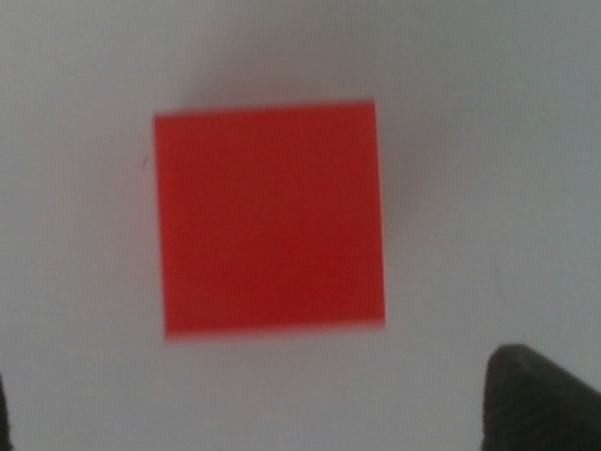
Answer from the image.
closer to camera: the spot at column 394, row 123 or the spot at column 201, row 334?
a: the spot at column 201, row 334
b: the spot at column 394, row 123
a: the spot at column 201, row 334
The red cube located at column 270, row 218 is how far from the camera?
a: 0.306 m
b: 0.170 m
b: 0.170 m
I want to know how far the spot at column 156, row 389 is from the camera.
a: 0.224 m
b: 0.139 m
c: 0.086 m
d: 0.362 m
a: 0.224 m
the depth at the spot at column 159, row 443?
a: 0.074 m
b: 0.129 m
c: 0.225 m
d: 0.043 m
c: 0.225 m
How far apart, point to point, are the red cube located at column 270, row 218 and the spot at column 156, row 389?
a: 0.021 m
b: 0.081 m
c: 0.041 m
b: 0.081 m
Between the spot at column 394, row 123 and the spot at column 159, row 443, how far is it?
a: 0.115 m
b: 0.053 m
a: 0.115 m
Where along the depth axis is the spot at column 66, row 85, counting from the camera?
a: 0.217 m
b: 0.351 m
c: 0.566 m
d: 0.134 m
a: 0.217 m
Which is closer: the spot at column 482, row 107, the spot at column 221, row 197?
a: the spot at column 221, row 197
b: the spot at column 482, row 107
a: the spot at column 221, row 197
